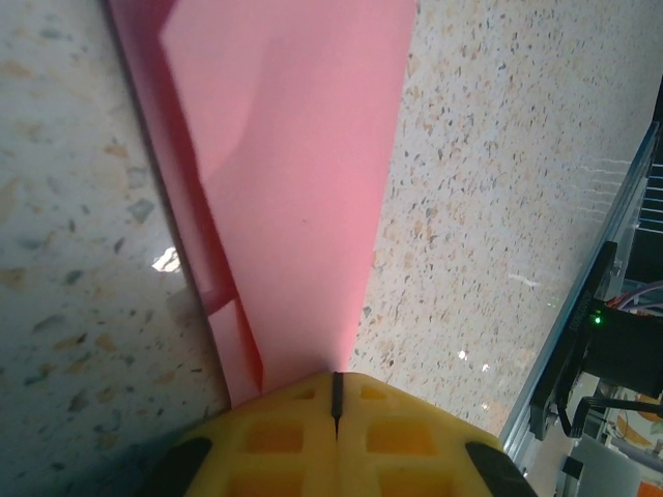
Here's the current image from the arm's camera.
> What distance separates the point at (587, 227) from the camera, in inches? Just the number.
12.0
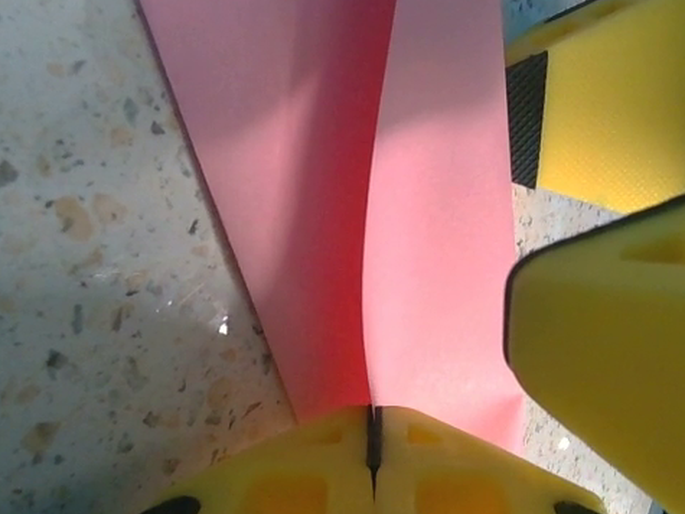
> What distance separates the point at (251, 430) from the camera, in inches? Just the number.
3.6
